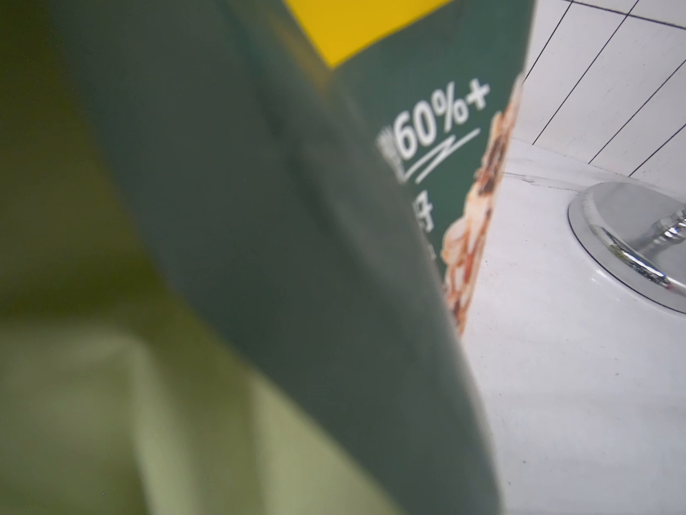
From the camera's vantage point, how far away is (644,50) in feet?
1.180

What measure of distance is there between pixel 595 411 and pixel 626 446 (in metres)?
0.021

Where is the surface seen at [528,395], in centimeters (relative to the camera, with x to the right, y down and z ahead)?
(12.3, 8.6, 20.6)

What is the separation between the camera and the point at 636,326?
0.865 ft

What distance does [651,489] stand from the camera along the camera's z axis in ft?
0.614

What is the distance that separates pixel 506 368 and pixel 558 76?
1.234ft

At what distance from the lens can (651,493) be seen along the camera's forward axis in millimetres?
186

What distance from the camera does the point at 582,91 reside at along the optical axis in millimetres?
396

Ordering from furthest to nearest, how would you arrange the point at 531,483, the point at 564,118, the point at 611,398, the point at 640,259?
the point at 564,118 → the point at 640,259 → the point at 611,398 → the point at 531,483

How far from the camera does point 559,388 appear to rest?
21.4 centimetres

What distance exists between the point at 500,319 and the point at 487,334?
0.020 m

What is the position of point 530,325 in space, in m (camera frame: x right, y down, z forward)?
(0.146, 0.050, 0.242)

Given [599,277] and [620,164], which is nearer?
[599,277]

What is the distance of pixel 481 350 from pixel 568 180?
0.984 ft

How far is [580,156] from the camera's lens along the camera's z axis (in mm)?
434

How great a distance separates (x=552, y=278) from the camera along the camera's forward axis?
28.0 centimetres

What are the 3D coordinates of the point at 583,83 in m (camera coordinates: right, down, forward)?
(0.299, -0.203, 0.392)

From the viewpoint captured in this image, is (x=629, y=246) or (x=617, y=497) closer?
(x=617, y=497)

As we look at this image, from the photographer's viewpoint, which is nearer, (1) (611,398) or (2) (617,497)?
(2) (617,497)

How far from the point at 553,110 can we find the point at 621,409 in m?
0.359

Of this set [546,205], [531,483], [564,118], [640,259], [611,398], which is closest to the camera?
[531,483]

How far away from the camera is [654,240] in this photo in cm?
30.1

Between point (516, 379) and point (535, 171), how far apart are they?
28.9 centimetres
